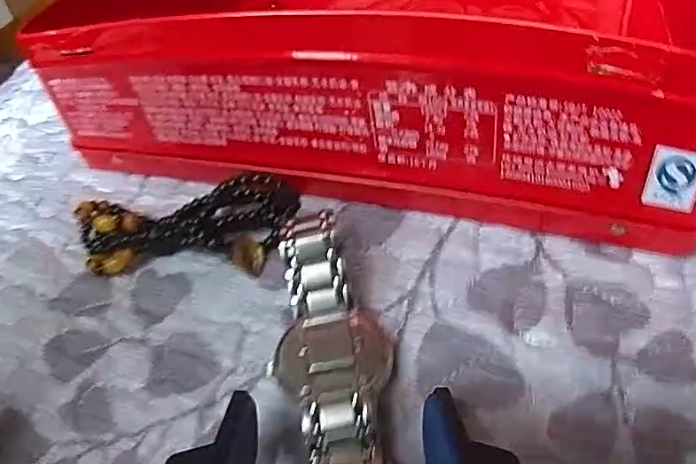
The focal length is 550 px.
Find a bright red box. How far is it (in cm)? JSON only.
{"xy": [402, 129], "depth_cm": 14.4}
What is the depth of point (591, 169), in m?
0.130
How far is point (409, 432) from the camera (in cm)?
12.7
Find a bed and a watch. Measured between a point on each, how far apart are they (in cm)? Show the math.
Bed: at (606, 458), depth ≈ 11.2 cm
Watch: at (334, 369), depth ≈ 13.0 cm
Offset across the image ≈ 6.7 cm
Depth offset = 13.0 - 11.2 = 1.8 cm
Total distance = √(offset across the image² + depth offset²) = √(6.7² + 1.8²) = 6.9 cm
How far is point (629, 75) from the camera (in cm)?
10.5
